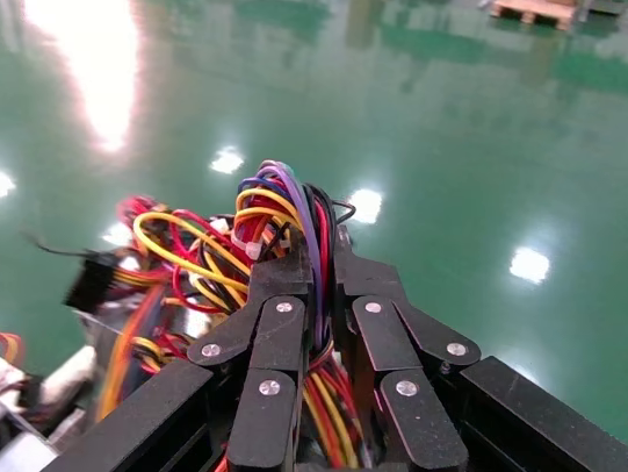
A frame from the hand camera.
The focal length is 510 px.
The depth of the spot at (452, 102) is 3.464 metres.
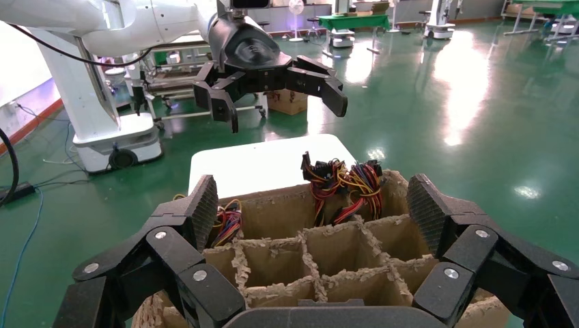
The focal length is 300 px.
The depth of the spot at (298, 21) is 7.559 metres.
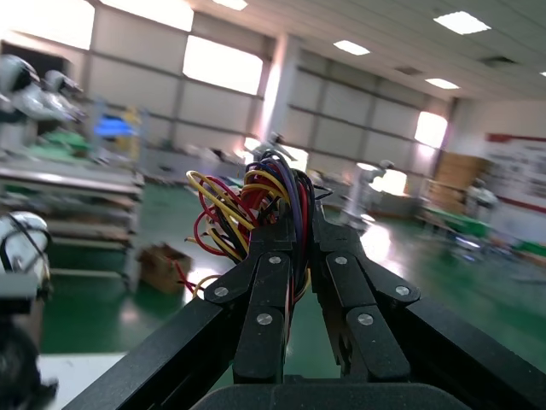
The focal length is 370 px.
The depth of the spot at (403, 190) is 10.349 metres.
